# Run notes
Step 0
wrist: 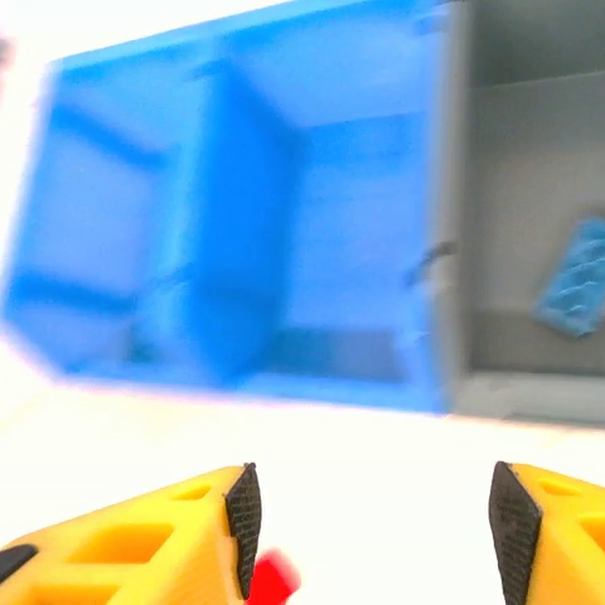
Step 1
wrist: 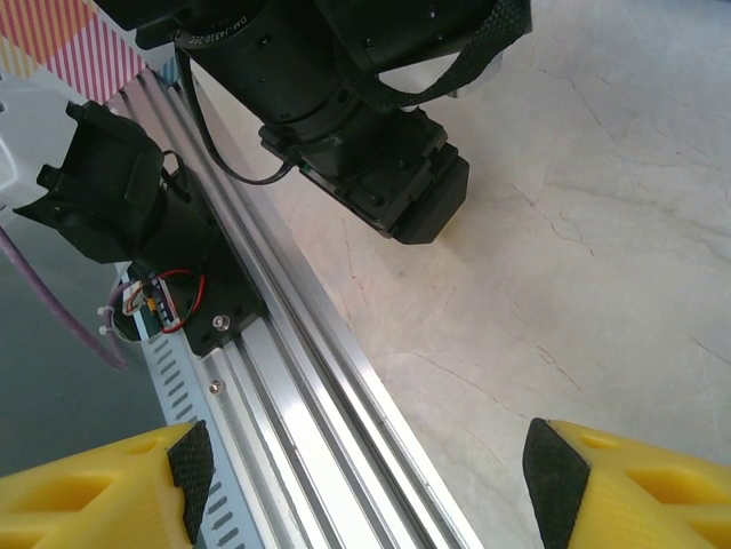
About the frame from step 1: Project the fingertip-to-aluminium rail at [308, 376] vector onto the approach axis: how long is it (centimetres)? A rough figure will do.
19
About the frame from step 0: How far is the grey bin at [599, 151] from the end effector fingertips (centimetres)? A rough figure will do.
30
